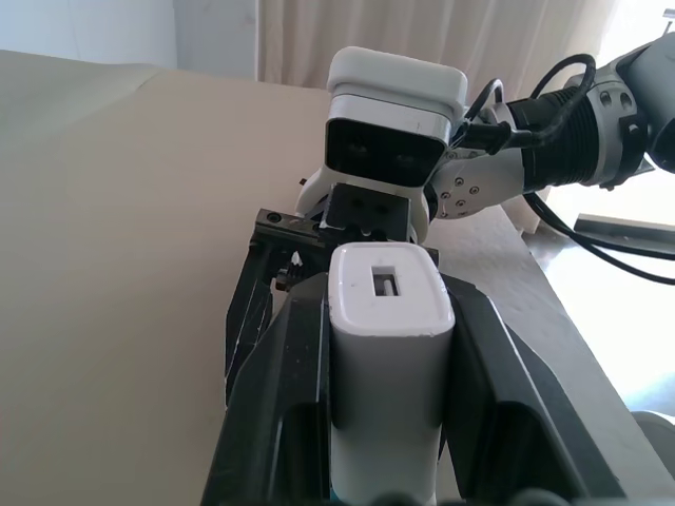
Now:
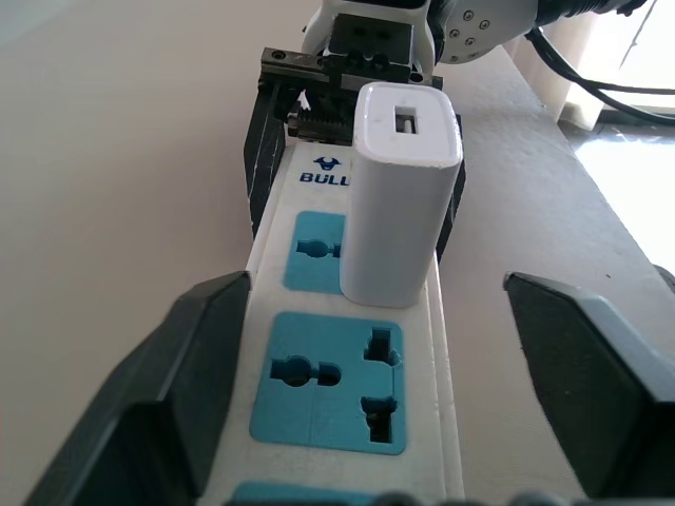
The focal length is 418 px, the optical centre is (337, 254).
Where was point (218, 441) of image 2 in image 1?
on the gripper
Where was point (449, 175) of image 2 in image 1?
moved
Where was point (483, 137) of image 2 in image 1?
hidden
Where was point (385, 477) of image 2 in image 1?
out of view
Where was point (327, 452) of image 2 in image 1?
out of view
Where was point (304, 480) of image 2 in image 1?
out of view
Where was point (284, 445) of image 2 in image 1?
out of view
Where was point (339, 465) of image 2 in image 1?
out of view
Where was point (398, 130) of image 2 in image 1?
moved
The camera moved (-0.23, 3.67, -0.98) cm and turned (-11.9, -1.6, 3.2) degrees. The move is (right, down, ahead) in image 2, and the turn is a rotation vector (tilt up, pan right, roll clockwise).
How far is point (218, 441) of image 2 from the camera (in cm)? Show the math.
Same point in image 1: it moves with the camera, so can't triangulate
Depth: about 8.3 cm
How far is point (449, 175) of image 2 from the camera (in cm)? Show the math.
Same point in image 1: it moved, so can't triangulate
Depth: about 8.6 cm
